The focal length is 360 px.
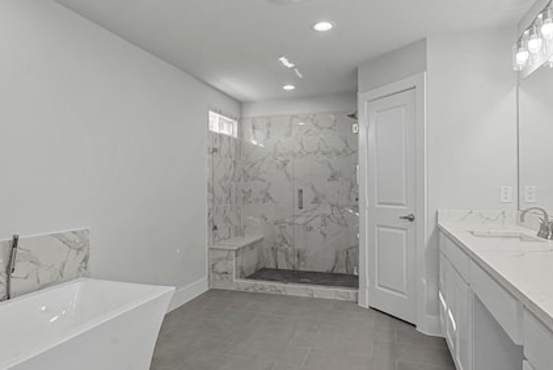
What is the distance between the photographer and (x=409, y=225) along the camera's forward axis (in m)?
3.36

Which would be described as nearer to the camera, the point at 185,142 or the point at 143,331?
the point at 143,331

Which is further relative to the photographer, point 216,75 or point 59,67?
point 216,75

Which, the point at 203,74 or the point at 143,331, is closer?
the point at 143,331

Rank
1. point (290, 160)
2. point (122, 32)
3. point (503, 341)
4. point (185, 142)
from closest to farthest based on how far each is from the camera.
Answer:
point (503, 341) < point (122, 32) < point (185, 142) < point (290, 160)

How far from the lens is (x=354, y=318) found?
352 centimetres

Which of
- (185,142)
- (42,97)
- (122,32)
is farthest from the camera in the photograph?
(185,142)

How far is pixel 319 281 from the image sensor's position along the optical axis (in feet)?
15.2

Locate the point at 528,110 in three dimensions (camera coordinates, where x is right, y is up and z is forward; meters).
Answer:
(1.87, 0.55, 2.76)

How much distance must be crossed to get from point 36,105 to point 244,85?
8.90ft

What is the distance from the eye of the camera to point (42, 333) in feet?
6.82

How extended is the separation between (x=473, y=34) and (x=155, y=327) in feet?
10.6

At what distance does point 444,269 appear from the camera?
109 inches

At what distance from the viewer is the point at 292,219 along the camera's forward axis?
5.38 m

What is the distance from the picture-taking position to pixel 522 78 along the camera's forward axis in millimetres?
2877

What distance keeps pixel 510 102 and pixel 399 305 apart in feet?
6.51

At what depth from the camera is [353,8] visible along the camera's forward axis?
2.59m

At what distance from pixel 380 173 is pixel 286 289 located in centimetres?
174

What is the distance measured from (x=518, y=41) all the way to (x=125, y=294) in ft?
10.4

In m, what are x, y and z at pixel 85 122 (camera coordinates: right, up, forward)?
(-1.43, 0.47, 2.68)

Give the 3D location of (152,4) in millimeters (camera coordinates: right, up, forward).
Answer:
(-857, 1245, 2484)

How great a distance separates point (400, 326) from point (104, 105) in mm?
3162

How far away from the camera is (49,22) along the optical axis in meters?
2.39
